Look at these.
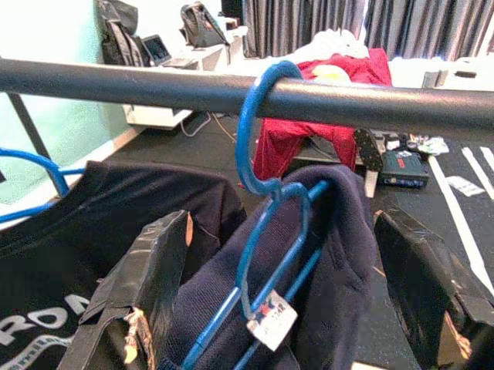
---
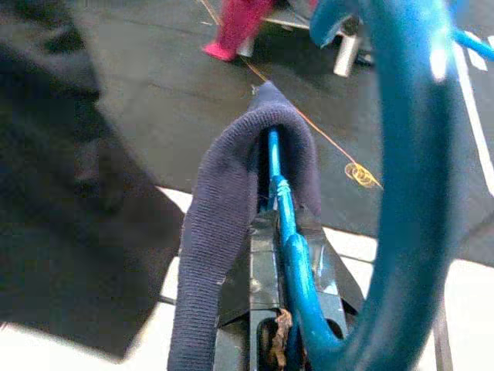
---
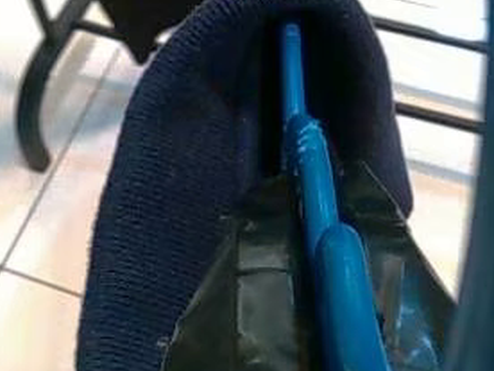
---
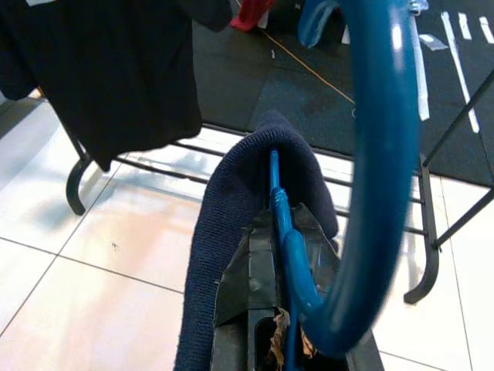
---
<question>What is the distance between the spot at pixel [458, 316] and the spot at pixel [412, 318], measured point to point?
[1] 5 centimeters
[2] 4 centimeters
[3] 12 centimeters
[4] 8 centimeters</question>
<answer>[3]</answer>
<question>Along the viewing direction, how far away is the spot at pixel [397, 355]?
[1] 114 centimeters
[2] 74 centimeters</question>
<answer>[2]</answer>
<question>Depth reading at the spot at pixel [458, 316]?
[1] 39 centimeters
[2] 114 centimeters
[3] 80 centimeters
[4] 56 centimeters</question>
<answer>[3]</answer>
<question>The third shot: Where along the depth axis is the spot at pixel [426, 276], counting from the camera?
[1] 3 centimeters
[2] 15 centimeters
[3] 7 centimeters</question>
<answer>[3]</answer>
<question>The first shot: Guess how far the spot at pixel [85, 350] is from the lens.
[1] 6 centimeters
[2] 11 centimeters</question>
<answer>[1]</answer>
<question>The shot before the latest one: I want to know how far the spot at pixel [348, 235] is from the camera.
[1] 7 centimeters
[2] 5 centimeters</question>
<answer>[1]</answer>
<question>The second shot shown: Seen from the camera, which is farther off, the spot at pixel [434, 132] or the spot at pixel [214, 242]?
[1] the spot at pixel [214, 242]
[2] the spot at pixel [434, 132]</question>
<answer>[1]</answer>
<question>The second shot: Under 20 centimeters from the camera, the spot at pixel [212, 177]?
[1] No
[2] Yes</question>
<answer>[2]</answer>
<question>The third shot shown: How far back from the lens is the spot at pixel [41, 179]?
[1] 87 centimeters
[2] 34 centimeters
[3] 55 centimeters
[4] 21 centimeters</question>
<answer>[1]</answer>
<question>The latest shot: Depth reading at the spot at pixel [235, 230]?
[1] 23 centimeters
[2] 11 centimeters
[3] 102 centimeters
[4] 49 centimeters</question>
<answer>[2]</answer>
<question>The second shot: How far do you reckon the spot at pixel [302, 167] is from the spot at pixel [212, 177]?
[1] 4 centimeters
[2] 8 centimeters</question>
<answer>[1]</answer>
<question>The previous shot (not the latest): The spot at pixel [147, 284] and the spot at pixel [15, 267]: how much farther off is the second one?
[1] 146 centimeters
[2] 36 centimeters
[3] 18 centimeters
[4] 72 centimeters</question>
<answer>[4]</answer>
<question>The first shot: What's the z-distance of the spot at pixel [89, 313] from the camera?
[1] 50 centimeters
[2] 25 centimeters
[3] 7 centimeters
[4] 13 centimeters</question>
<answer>[3]</answer>
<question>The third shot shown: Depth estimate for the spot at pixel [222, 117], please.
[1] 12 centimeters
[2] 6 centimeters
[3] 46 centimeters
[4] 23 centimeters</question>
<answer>[1]</answer>
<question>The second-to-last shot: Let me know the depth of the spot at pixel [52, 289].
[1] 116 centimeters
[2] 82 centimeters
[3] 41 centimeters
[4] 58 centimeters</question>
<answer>[2]</answer>
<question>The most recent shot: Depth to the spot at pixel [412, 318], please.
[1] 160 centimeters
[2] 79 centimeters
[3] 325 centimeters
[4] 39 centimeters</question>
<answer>[2]</answer>
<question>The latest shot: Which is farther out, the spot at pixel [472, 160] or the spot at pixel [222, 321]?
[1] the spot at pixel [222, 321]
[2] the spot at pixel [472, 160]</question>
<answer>[2]</answer>
